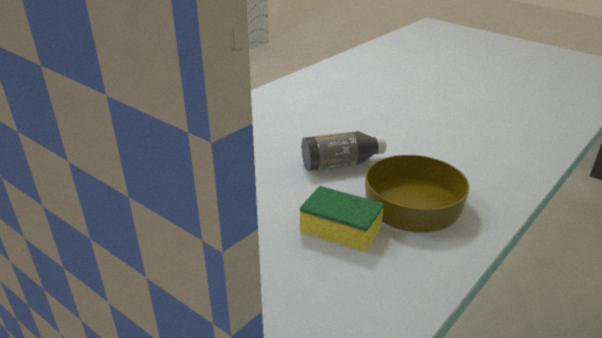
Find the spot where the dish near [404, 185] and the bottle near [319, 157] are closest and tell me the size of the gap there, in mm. approx. 43 mm
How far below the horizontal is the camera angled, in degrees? approx. 31 degrees
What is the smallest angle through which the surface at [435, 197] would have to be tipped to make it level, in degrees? approx. 0 degrees
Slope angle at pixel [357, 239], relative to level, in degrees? approx. 90 degrees
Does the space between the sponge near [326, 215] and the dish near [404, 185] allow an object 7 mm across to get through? no
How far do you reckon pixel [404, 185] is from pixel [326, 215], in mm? approx. 188 mm
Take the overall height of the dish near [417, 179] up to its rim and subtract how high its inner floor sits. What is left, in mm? approx. 39 mm
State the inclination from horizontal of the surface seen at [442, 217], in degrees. approx. 85 degrees
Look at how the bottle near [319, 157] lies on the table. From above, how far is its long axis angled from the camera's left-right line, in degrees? approx. 16 degrees
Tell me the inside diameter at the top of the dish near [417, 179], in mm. approx. 144 mm
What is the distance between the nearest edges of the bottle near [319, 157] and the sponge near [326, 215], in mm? approx. 88 mm
